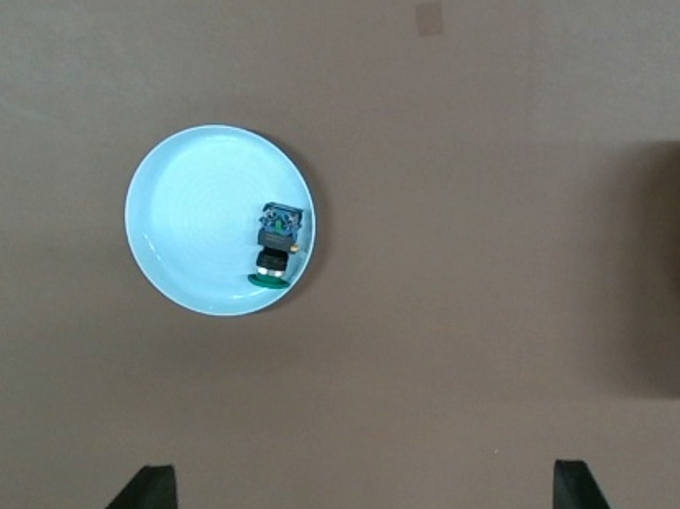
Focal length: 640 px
- Looking at the picture, what's the actual width of the light-blue dish, in inches?
= 7.2
- How far does the camera sit from the light-blue dish, in inches?
= 24.3
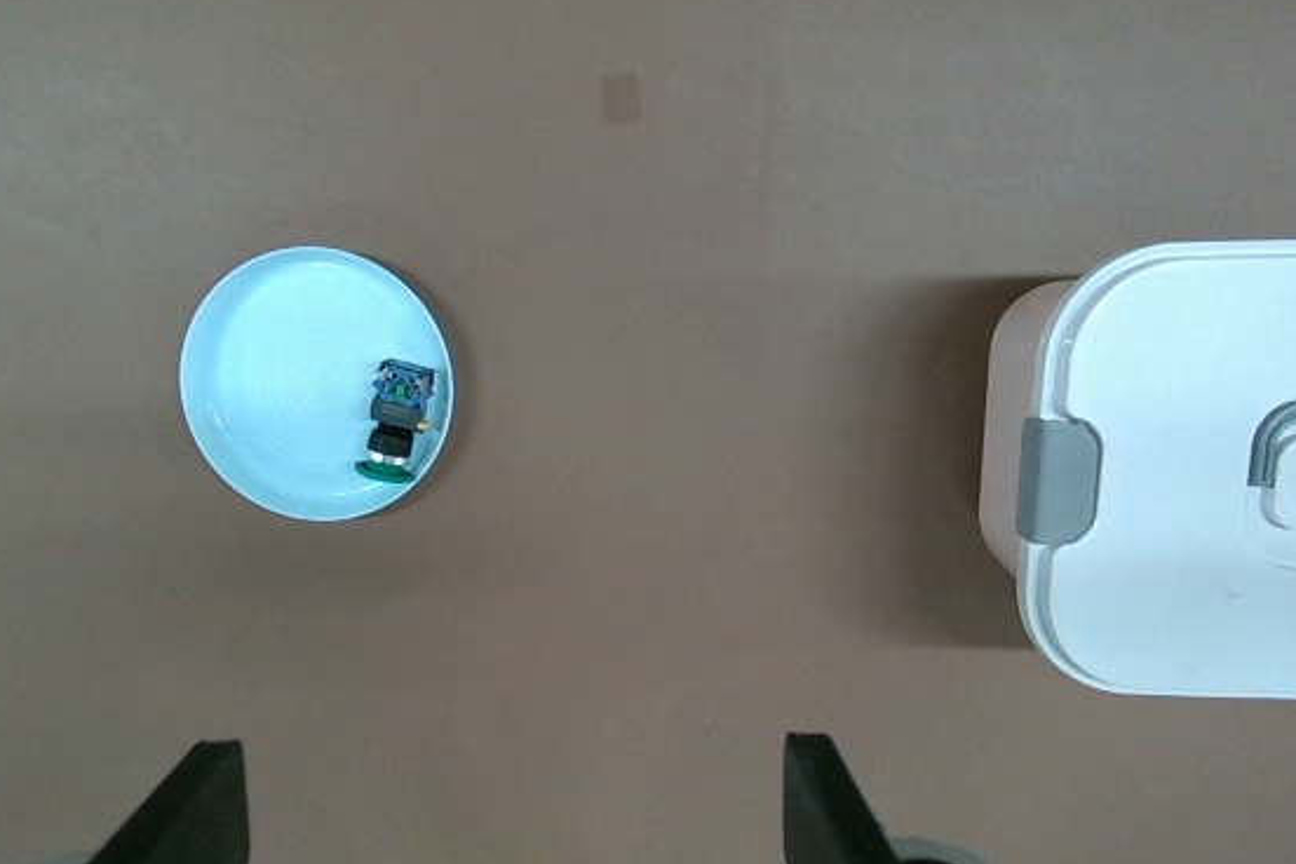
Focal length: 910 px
- Looking at the picture, what's the actual width of the pale blue plate, in inches?
= 7.3
- How far does the camera sit from the small blue switch, in inches?
= 23.3
